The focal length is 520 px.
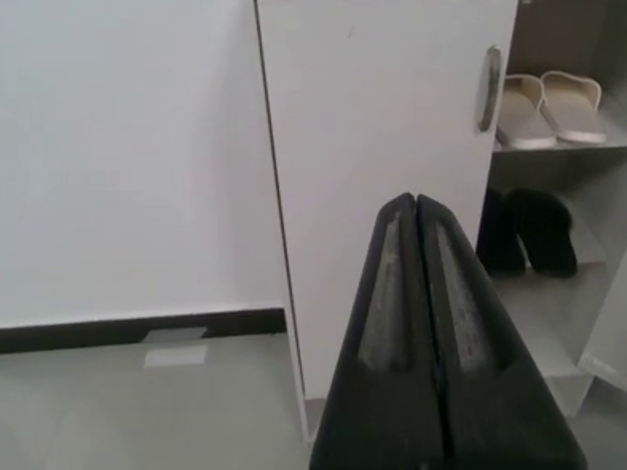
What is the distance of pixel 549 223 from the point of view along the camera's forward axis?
2.336 ft

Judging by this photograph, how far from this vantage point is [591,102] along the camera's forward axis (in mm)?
596

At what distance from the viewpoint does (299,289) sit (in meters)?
0.637

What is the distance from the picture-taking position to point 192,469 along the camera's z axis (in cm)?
82.5

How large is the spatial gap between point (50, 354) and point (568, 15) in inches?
41.12

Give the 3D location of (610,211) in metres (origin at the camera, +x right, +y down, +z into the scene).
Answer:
(0.405, -0.033, 0.666)

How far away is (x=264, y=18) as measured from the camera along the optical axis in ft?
1.440

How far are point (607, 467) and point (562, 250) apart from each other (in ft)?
1.234

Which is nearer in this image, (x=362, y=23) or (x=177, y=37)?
(x=362, y=23)

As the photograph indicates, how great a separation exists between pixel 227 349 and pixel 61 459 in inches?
11.96

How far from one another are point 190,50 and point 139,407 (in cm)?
59.3

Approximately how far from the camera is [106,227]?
85.9 cm

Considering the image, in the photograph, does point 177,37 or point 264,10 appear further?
point 177,37

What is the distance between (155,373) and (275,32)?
0.711 meters

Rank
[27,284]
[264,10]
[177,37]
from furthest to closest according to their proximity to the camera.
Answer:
[27,284], [177,37], [264,10]

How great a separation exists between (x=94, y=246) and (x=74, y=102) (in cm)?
25.1

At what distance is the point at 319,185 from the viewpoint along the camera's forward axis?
54.3 centimetres

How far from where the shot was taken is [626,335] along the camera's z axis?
67.5 cm

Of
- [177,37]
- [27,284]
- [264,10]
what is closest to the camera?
[264,10]

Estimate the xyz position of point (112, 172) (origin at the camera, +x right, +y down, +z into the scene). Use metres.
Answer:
(-0.291, -0.091, 0.796)

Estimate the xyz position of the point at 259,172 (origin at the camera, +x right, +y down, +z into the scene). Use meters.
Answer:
(-0.080, -0.094, 0.801)

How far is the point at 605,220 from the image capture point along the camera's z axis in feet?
2.218

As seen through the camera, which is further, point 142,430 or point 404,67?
point 142,430
